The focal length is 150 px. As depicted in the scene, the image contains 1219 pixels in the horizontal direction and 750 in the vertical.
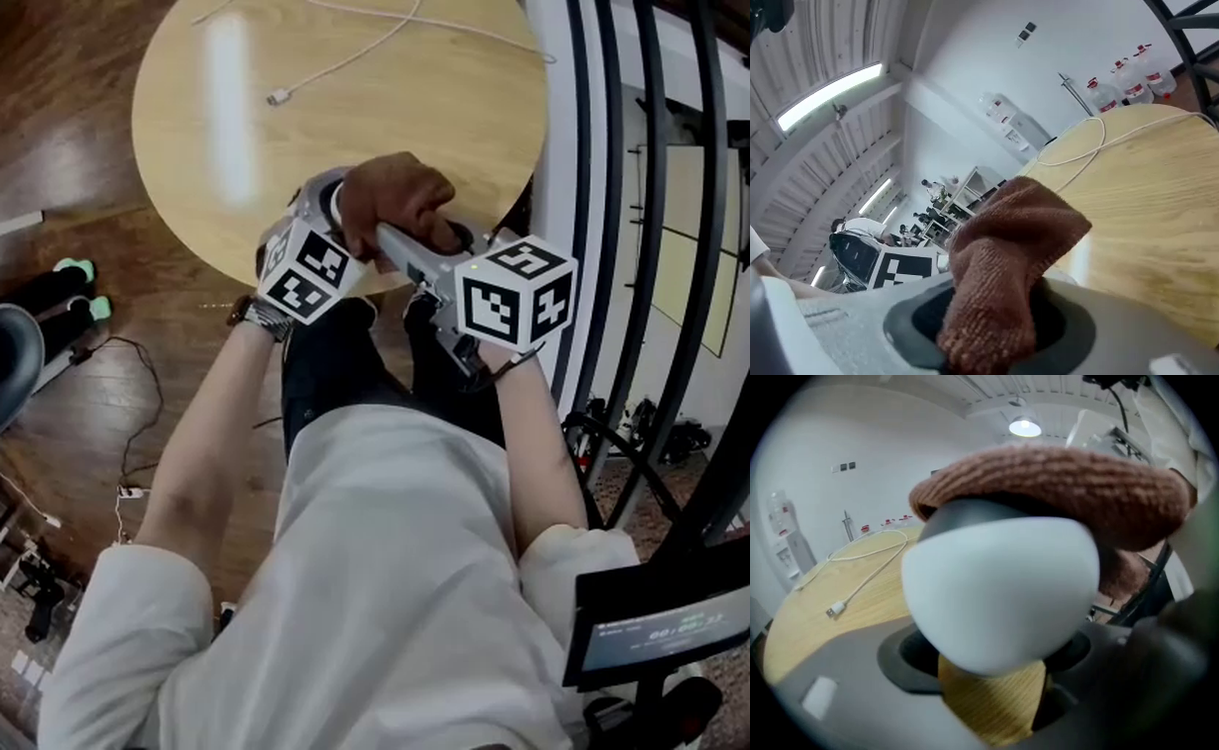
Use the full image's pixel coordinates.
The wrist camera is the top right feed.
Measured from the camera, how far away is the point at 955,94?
7.393 ft

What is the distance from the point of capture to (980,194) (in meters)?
4.17

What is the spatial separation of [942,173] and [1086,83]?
3.81 metres

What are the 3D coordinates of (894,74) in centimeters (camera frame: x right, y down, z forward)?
(-153.7, -196.8, 206.1)

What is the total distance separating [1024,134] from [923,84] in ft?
5.85

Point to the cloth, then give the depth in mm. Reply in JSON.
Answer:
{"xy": [1002, 266], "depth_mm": 65}

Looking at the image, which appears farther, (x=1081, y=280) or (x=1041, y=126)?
(x=1041, y=126)

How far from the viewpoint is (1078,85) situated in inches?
58.07

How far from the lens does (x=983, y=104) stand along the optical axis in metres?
1.95

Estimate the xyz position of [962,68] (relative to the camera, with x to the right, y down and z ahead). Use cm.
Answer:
(-32.6, -172.6, 187.8)

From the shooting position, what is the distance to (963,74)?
1943mm

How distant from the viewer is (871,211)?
4.58 meters

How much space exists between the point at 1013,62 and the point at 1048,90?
0.56m

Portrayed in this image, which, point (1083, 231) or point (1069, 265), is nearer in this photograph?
point (1083, 231)

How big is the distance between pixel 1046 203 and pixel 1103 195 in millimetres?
181

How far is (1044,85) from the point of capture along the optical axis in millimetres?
1671

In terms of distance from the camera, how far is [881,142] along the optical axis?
3.41 m
